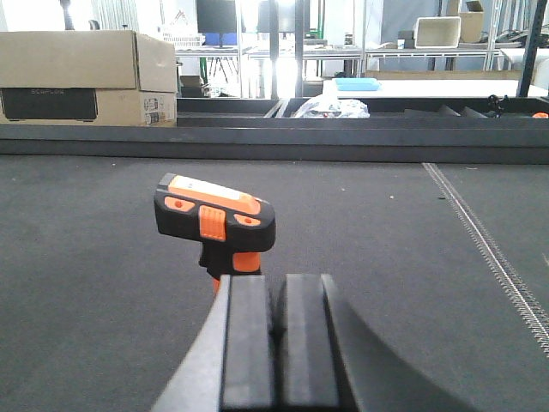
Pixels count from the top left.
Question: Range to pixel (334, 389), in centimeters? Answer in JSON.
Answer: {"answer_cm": 7.9}

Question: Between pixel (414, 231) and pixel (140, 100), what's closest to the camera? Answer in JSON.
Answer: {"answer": "pixel (414, 231)"}

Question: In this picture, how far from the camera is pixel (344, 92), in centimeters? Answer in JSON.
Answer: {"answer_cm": 219.8}

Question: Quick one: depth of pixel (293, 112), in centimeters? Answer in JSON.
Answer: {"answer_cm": 195.9}

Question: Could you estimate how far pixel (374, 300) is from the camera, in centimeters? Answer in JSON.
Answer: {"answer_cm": 50.9}

